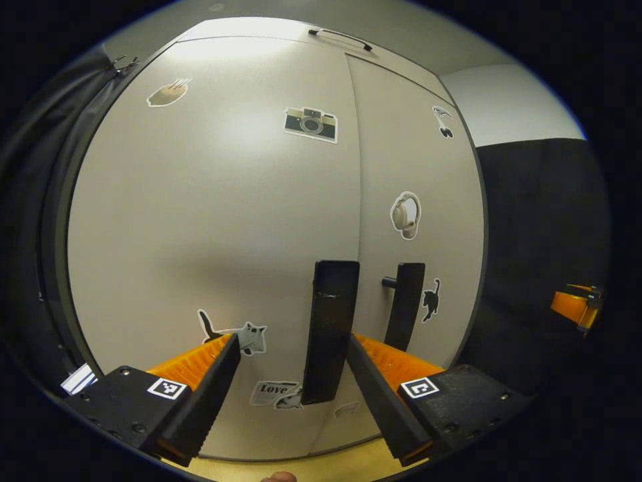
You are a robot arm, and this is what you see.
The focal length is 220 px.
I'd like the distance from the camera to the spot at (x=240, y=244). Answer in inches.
about 5.9 in
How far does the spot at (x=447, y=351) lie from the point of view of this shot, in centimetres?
about 25.4 cm
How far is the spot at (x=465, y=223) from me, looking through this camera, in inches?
about 9.9 in
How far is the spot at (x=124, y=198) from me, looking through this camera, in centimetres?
about 11.4 cm
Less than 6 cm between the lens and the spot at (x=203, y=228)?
no
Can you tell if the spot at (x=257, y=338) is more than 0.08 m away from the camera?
yes
